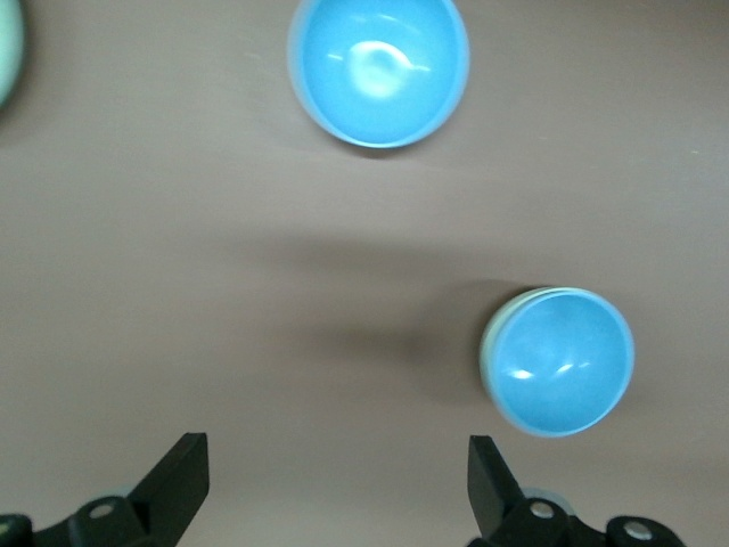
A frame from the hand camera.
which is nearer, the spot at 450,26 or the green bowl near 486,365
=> the spot at 450,26
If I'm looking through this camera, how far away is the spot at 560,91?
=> 40.2 cm
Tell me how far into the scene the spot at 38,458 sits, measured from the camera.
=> 46.4 cm
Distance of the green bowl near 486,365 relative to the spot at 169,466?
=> 34.6 cm
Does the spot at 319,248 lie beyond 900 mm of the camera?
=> no
